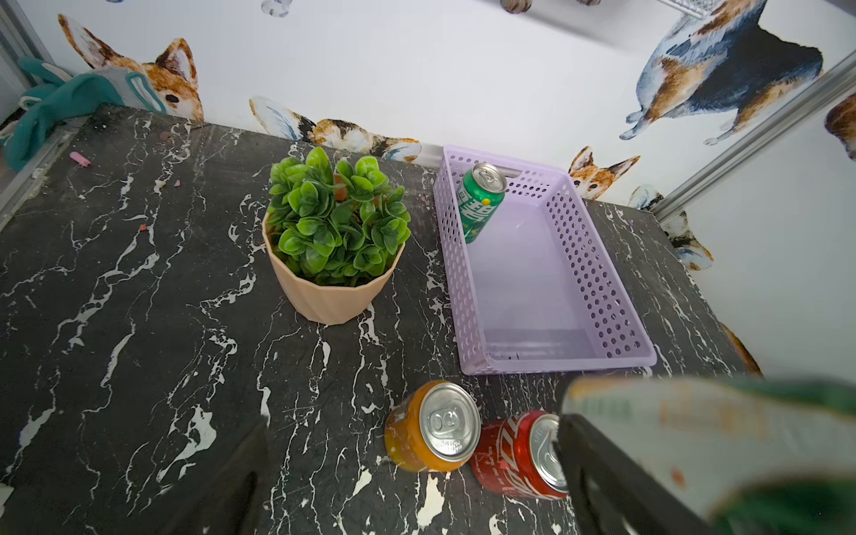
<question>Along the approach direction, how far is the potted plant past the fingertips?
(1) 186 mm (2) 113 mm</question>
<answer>1</answer>
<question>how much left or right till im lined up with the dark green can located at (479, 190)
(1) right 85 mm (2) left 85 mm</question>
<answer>1</answer>
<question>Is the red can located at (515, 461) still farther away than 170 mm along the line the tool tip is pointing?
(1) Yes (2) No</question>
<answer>2</answer>
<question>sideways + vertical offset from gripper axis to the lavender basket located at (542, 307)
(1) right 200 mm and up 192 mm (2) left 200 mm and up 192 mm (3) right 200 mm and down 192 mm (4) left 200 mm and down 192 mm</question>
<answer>3</answer>
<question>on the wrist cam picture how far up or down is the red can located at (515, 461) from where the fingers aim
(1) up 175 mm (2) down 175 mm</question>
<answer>2</answer>
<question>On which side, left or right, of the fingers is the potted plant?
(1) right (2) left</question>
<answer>2</answer>
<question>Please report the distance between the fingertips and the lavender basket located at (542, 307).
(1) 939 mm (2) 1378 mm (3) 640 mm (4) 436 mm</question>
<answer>4</answer>
